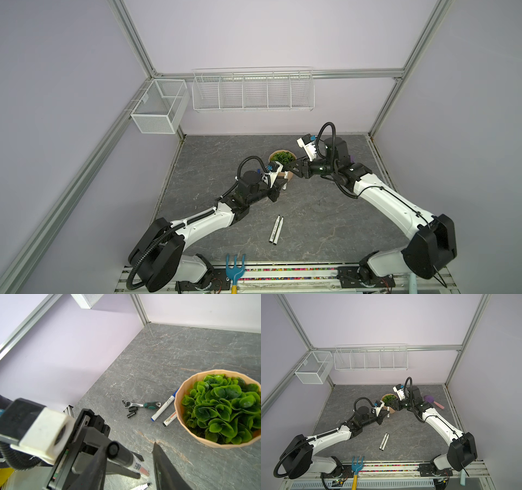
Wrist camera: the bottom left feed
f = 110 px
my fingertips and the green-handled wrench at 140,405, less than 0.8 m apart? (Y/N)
Y
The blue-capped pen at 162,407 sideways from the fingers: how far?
right 0.112 m
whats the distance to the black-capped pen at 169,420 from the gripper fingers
0.269 m
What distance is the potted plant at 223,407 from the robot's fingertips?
0.185 m
